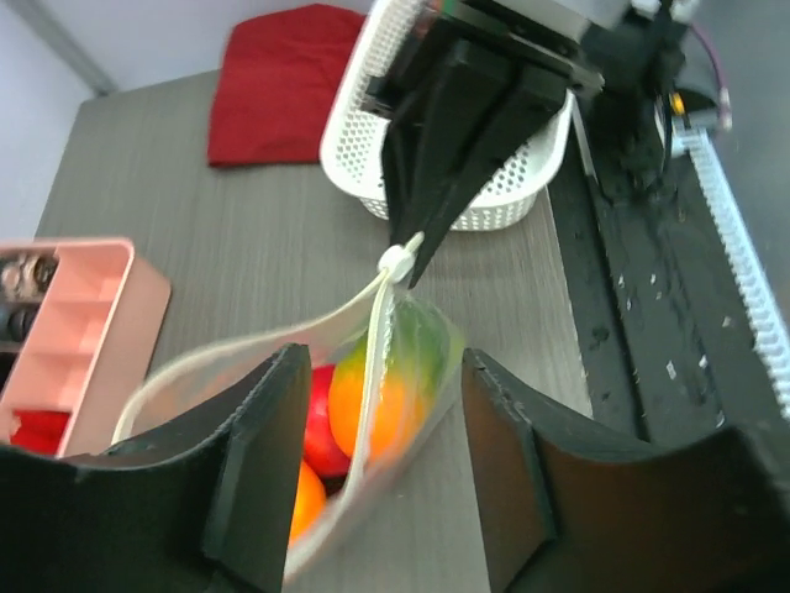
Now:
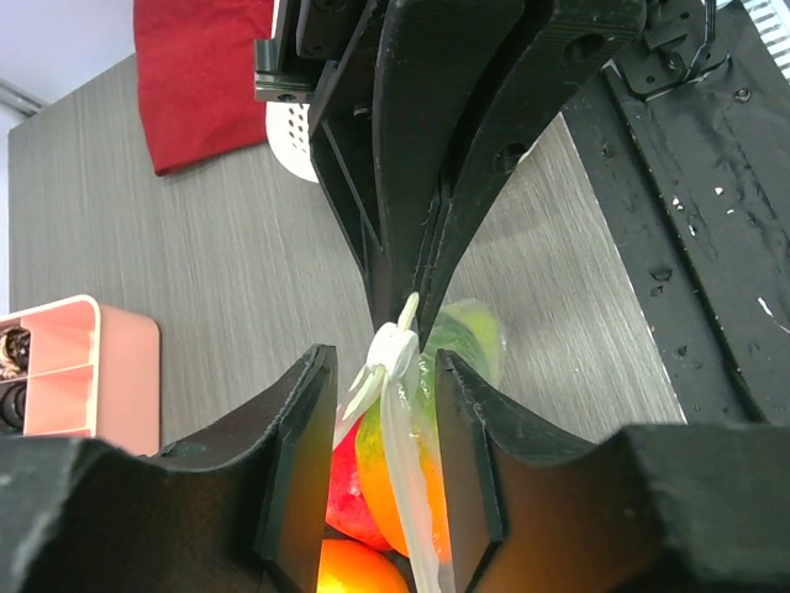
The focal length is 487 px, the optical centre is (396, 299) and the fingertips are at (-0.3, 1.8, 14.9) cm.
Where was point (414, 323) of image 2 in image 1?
[415, 252]
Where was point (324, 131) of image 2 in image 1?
[392, 134]
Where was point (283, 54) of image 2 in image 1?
[384, 85]
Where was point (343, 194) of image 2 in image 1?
[393, 172]
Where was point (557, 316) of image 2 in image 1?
[514, 347]
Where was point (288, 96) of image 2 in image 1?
[377, 111]
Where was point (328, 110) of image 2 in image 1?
[400, 121]
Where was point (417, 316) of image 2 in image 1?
[418, 250]
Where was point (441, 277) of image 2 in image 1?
[439, 231]
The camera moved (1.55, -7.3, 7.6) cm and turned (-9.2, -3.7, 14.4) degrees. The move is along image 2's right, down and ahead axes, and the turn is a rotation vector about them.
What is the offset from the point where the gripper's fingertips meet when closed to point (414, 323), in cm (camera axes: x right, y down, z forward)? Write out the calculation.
Same point in image 1: (415, 252)
Lens distortion: small
Corrected for the turn = (415, 252) rotated by (9.2, 3.7, -14.4) degrees = (425, 164)
Parallax in y = 164 - 323 = -159 px
Pixels from centre = 164 - 299 = -135 px
Depth = (focal length × move down - pixels from centre × move ahead) / parallax = (487 × (-7.3) - (-135) × 7.6) / (-159) = (-3555.1 - (-1026)) / (-159) = -2529.1 / (-159) = 15.9 cm
Right of the camera = (x - centre x) × depth / focal length = (414 - 396) × 15.9 / 487 = 0.6 cm
Down from the camera = (y - centre y) × depth / focal length = (323 - 299) × 15.9 / 487 = 0.8 cm
From the fingertips = (right, down, depth) - fingertips = (0.6, 0.8, 15.9) - (-0.3, 1.8, 14.9) = (0.9, -1.0, 1.0) cm
Between the fingers? maybe
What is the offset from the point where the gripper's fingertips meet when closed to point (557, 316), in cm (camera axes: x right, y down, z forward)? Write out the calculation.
Same point in image 1: (514, 347)
Lens distortion: small
Corrected for the turn = (514, 347) rotated by (9.2, 3.7, -14.4) degrees = (546, 234)
Parallax in y = 234 - 316 = -82 px
Pixels from centre = 234 - 299 = -65 px
Depth = (focal length × move down - pixels from centre × move ahead) / parallax = (487 × (-7.3) - (-65) × 7.6) / (-82) = (-3555.1 - (-494)) / (-82) = -3061.1 / (-82) = 37.3 cm
Right of the camera = (x - centre x) × depth / focal length = (557 - 396) × 37.3 / 487 = 12.3 cm
Down from the camera = (y - centre y) × depth / focal length = (316 - 299) × 37.3 / 487 = 1.3 cm
From the fingertips = (right, down, depth) - fingertips = (12.3, 1.3, 37.3) - (-0.3, 1.8, 14.9) = (12.6, -0.5, 22.4) cm
Between the fingers? no
